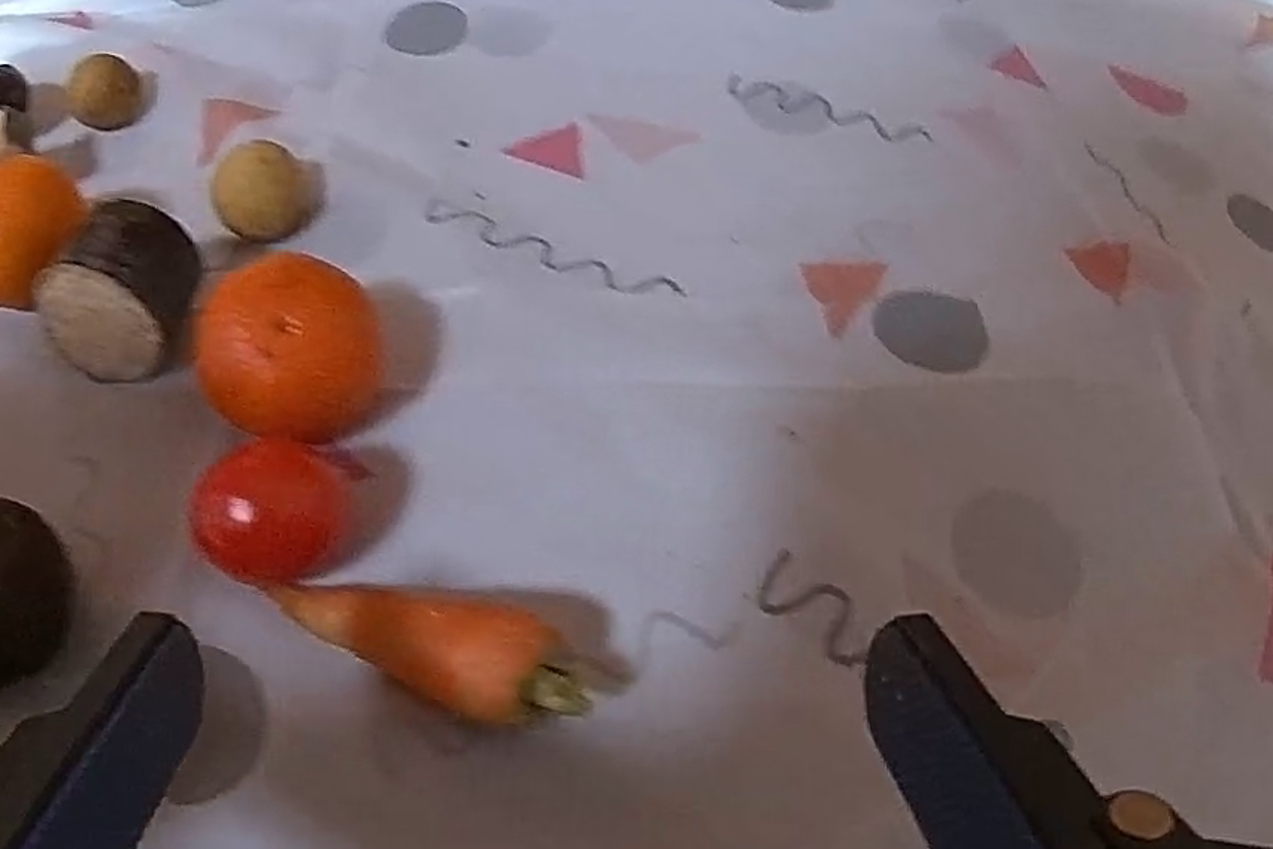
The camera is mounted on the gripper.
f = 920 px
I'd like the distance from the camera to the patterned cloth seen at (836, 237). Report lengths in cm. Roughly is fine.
23 centimetres

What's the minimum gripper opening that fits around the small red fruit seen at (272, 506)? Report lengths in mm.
27 millimetres

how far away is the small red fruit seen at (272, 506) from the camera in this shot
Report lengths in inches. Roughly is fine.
6 inches

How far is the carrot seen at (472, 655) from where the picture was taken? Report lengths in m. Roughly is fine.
0.14 metres

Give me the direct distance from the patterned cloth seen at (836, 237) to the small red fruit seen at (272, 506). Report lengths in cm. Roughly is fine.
16 centimetres

